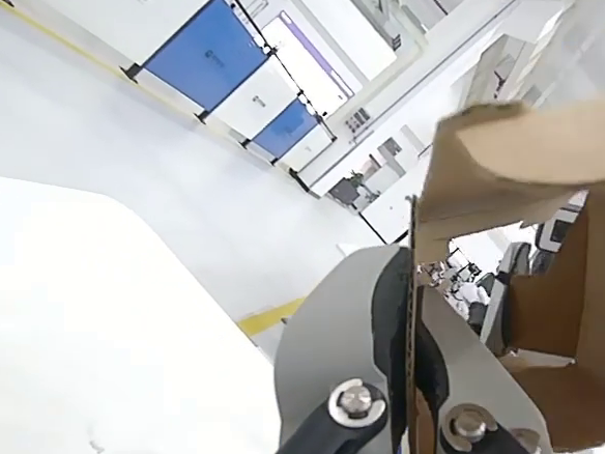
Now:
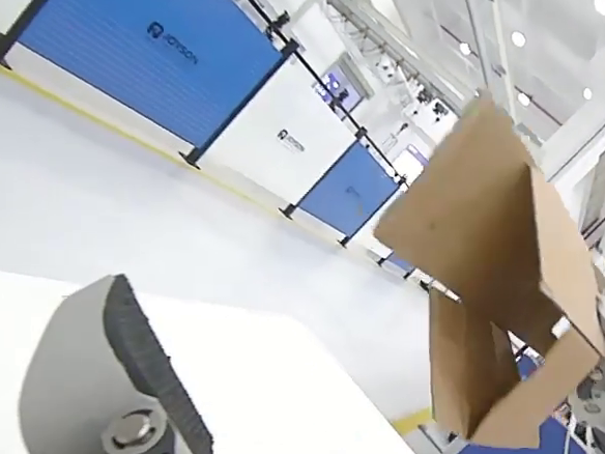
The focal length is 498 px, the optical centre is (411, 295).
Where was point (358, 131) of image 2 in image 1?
out of view
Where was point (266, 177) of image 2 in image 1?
[103, 26]
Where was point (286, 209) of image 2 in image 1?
[129, 70]
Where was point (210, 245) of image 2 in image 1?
[29, 105]
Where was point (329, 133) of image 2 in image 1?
out of view
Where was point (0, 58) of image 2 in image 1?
out of view
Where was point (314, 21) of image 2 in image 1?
out of view
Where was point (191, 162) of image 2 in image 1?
out of view
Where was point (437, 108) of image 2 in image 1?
out of view
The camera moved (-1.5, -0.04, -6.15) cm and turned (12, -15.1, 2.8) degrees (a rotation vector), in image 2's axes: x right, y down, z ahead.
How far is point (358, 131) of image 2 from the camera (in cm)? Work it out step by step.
Match in image 1: out of view, so can't triangulate
Estimated depth: about 482.8 cm
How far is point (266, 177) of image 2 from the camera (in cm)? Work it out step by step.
Match in image 1: (103, 26)
Lens distortion: too large to triangulate
Estimated depth: about 436.0 cm
